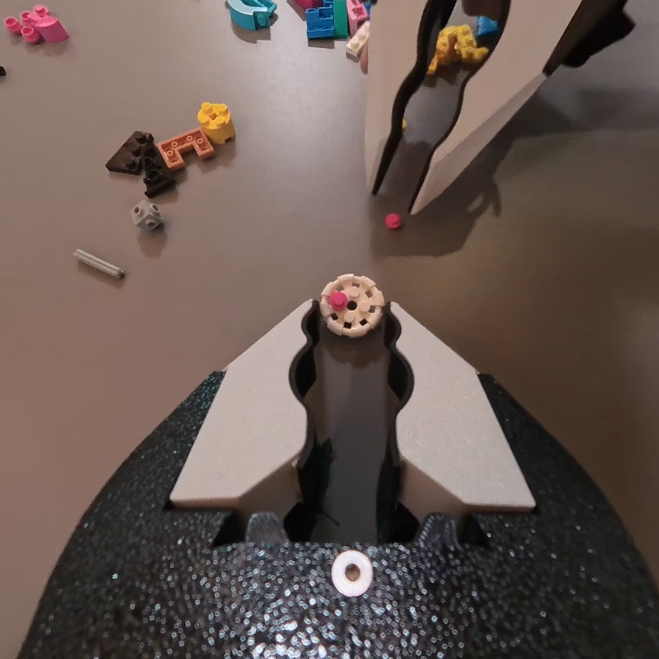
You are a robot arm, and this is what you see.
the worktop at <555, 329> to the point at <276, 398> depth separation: 6.6 centimetres
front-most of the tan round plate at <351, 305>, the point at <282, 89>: The tan round plate at <351, 305>
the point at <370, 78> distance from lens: 13.8 centimetres
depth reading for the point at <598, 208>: 17.1 centimetres
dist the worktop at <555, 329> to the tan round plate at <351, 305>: 9.7 centimetres
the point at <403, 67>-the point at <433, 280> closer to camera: The point at <403, 67>
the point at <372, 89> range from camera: 13.9 centimetres
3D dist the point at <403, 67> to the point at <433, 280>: 8.5 centimetres
